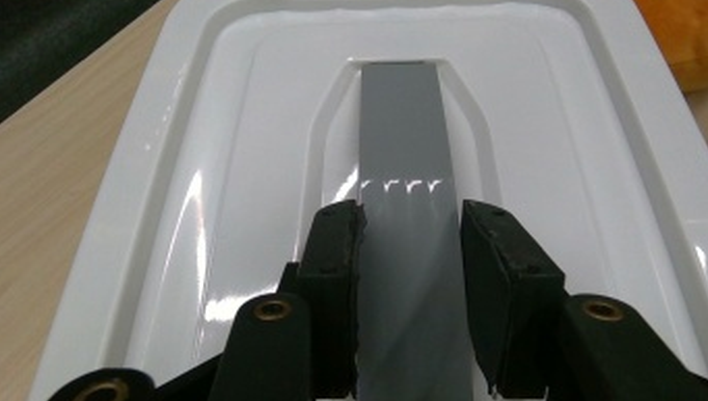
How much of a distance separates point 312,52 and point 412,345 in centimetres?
15.4

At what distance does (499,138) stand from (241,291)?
0.115m

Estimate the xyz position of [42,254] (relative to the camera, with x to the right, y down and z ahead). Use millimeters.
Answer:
(-188, 33, 278)

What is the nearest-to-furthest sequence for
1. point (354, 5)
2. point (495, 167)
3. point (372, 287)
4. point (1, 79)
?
point (372, 287), point (495, 167), point (354, 5), point (1, 79)

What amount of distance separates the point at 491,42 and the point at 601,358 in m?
0.175

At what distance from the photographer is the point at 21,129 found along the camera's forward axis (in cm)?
33.4

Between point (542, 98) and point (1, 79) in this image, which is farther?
point (1, 79)

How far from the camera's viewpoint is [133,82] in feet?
1.150

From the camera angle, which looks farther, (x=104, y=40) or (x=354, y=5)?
(x=104, y=40)

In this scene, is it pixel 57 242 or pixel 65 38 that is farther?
pixel 65 38

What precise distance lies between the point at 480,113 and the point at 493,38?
0.043 meters

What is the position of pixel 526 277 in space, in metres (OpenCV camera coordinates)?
(0.029, 0.013, 0.073)

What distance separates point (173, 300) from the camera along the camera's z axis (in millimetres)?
156

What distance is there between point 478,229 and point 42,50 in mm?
1661

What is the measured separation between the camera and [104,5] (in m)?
1.480

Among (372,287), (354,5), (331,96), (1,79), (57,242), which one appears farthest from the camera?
(1,79)

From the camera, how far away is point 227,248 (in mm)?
168

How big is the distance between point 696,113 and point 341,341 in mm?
331

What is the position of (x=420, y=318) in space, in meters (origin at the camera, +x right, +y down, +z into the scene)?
(0.015, 0.027, 0.100)

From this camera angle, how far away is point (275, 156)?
0.186m

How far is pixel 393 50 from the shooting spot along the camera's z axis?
0.676 feet

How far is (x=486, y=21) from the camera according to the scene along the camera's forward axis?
211 mm

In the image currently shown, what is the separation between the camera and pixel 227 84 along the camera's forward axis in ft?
0.676
